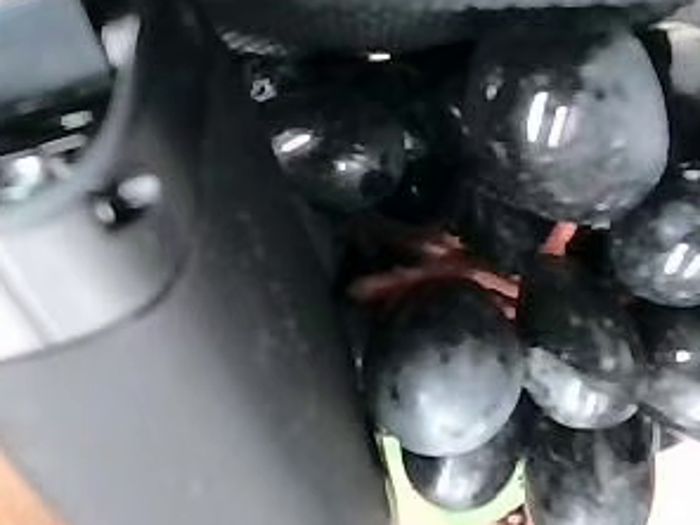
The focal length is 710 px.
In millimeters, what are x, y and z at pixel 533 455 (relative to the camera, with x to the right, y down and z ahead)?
(28, 29, 107)

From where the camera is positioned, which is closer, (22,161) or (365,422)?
(22,161)

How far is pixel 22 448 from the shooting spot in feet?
0.205

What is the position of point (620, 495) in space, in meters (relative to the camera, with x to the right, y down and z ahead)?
(0.039, 0.034, 0.103)

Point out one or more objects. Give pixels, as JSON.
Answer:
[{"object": "dark berries", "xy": [580, 301]}]

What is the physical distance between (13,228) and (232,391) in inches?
0.96

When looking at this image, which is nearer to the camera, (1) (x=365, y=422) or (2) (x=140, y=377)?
(2) (x=140, y=377)

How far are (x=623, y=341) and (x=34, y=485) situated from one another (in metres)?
0.071

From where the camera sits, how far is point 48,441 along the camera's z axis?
61 millimetres

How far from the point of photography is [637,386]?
0.095 metres

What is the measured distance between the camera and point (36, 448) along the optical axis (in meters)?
0.062

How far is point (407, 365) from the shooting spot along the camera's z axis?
0.088 m

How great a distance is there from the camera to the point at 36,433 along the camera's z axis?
0.060 metres

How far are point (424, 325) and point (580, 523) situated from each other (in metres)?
0.042

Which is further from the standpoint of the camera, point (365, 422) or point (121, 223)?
point (365, 422)

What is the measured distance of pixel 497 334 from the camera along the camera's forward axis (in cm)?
8.9

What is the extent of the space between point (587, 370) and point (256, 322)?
4.8 centimetres

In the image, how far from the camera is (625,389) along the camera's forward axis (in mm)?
93
